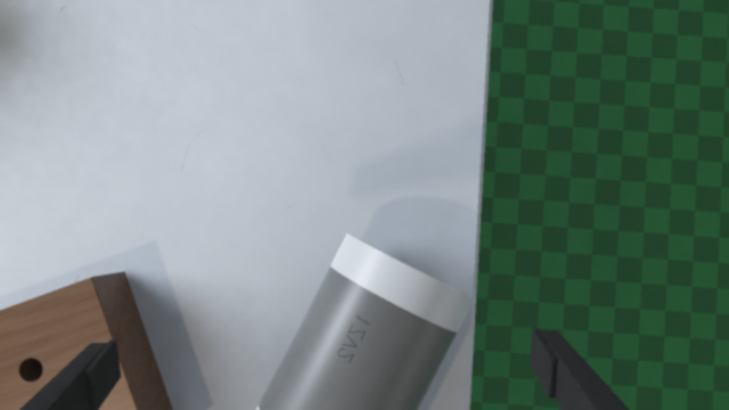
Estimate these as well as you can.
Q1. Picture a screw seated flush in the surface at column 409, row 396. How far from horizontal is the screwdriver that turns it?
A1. around 45 degrees

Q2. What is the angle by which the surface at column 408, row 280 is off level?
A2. around 2 degrees

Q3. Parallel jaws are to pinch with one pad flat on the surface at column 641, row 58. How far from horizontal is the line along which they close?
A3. around 90 degrees

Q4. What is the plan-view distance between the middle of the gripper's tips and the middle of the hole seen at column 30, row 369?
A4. around 0.126 metres

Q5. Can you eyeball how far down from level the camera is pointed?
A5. around 87 degrees

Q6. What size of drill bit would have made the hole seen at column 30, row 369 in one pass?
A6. around 0.010 metres

